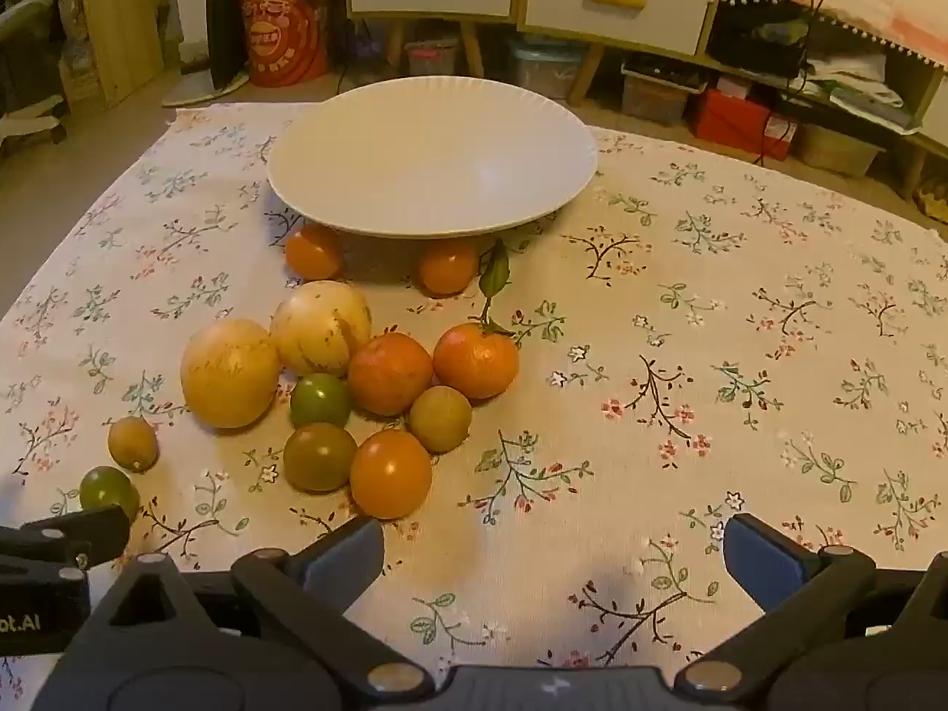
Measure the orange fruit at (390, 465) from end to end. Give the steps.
True size ≈ 3.5 cm
Edges: (390, 429), (390, 519)
Size in pixels = 519 - 429 = 90 px
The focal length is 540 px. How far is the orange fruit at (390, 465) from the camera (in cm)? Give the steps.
Distance from the camera = focal length * true size / size in pixels = 540 * 3.5 / 90 = 21.0 cm
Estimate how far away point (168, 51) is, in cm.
117.2
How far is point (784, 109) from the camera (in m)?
0.978
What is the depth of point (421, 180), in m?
0.335
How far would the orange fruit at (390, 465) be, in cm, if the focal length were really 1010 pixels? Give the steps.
Distance from the camera = focal length * true size / size in pixels = 1010 * 3.5 / 90 = 39.3 cm
